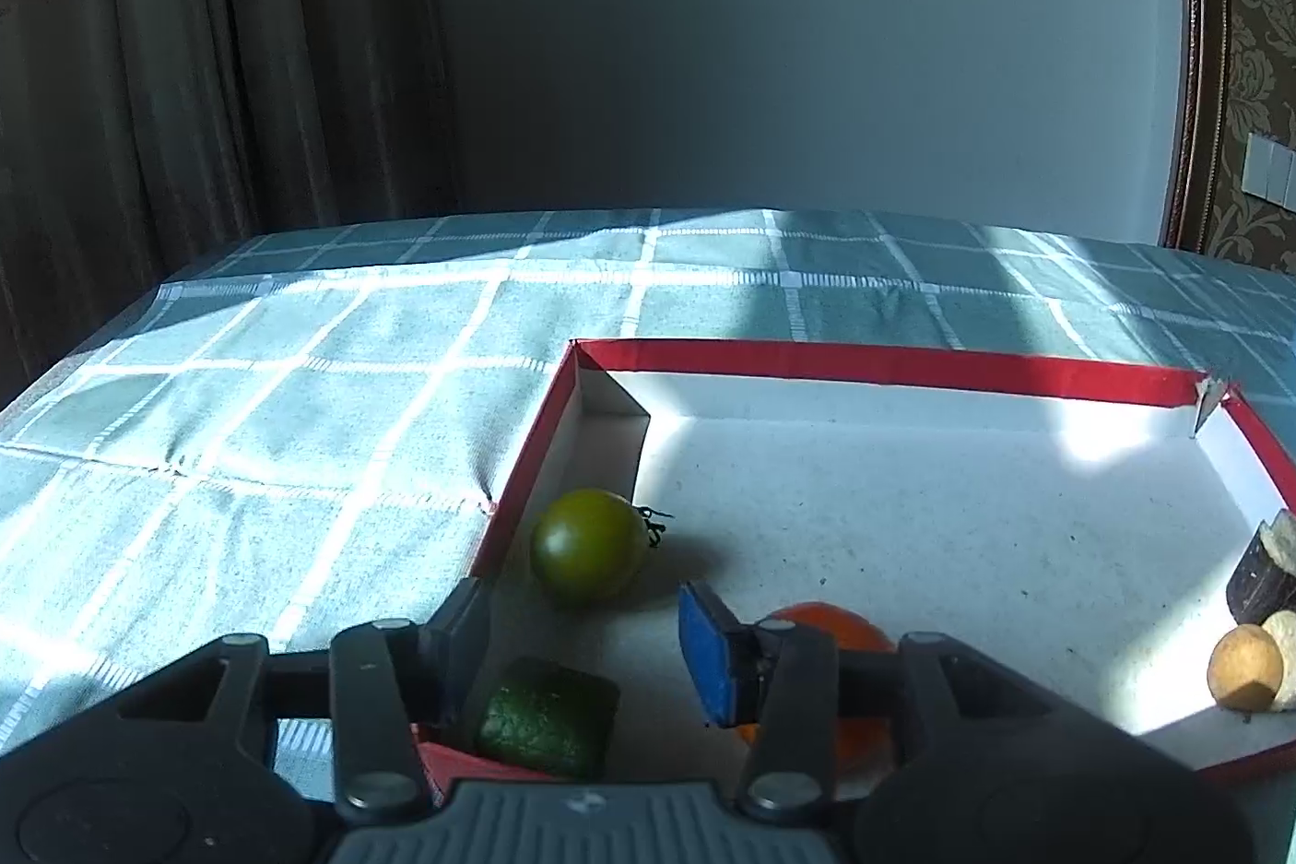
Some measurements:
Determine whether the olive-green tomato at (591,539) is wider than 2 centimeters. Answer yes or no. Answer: Yes
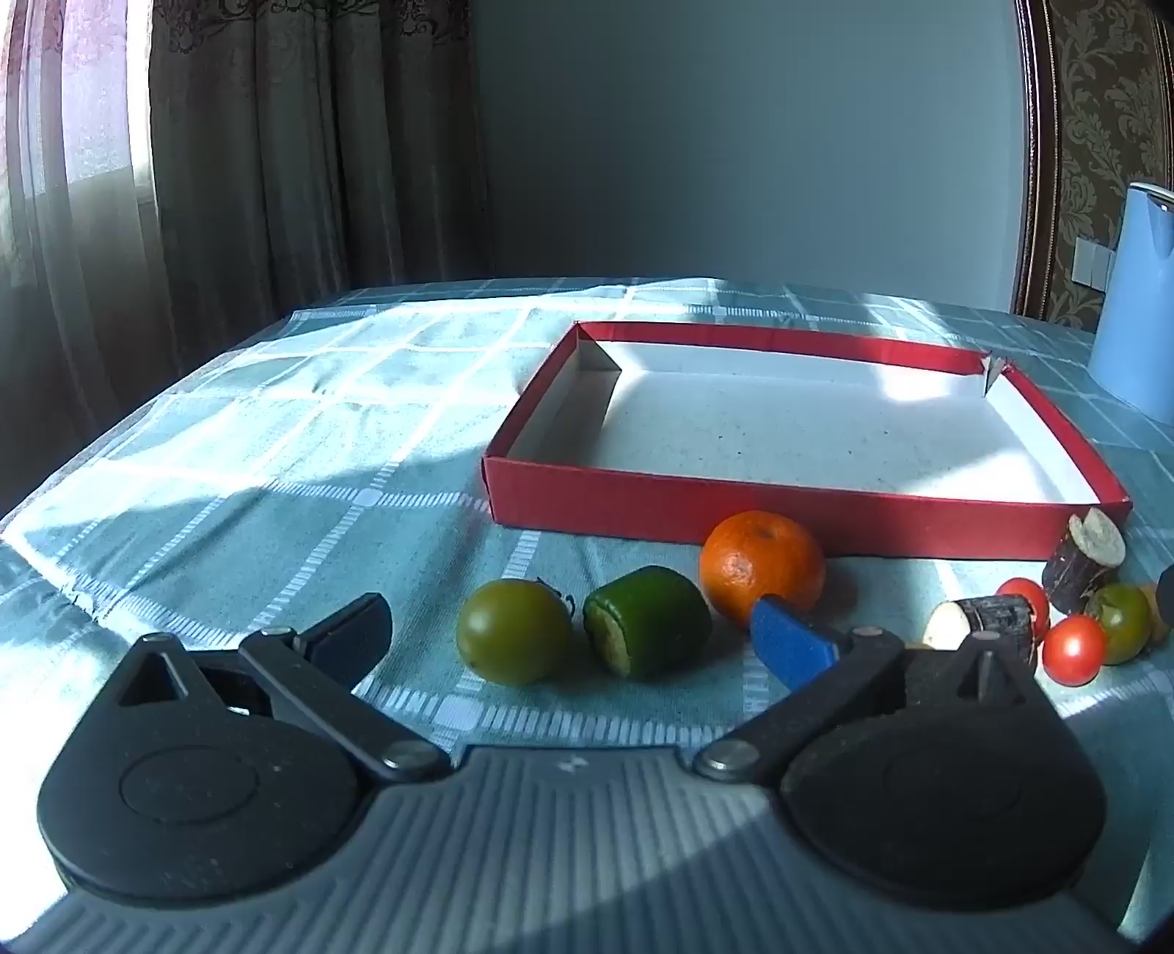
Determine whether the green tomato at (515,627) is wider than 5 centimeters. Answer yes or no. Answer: No
